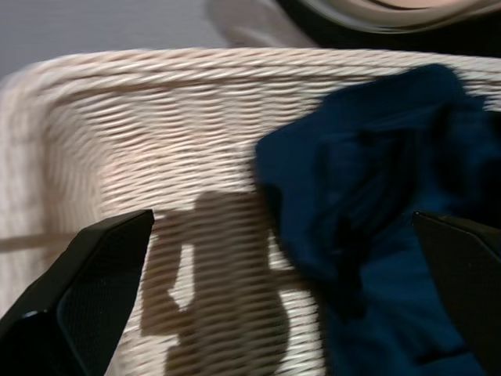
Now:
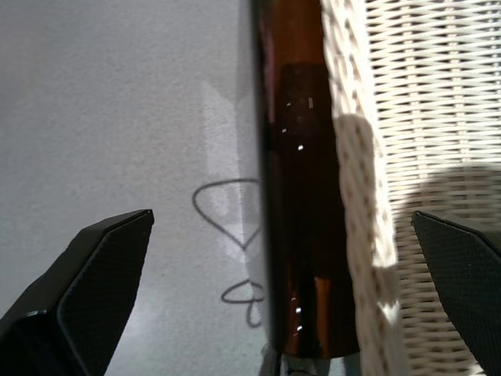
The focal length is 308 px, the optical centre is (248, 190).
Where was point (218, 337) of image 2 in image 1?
out of view
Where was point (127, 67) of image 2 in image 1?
out of view
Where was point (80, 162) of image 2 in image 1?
out of view
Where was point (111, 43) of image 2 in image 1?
out of view
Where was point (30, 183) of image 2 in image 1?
out of view
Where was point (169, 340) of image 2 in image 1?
out of view
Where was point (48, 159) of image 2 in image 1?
out of view
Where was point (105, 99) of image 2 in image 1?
out of view
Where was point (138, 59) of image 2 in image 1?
out of view
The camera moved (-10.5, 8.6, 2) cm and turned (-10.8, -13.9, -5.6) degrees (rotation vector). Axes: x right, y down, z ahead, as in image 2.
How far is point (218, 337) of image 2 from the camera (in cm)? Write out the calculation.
Same point in image 1: out of view, so can't triangulate
Depth by eye ~ 52.2 cm
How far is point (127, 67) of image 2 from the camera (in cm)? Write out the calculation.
Same point in image 1: out of view, so can't triangulate
Depth by eye ~ 57.2 cm
